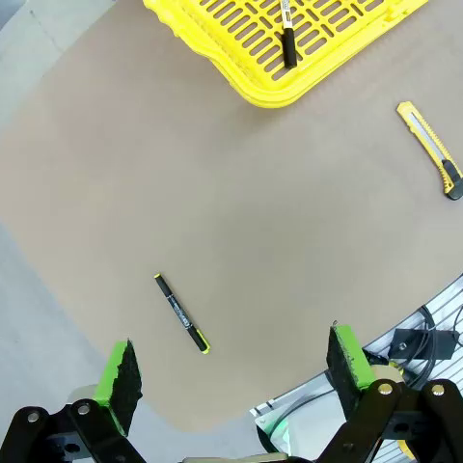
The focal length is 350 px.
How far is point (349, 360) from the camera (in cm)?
11.1
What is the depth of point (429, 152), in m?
0.370
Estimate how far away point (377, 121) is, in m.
0.382
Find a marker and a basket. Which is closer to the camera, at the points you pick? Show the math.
Marker: pixel (187, 323), depth ≈ 47.6 cm
Basket: pixel (234, 33), depth ≈ 38.1 cm
Compare the depths: 38.1 < 47.6
Closer to the camera: basket
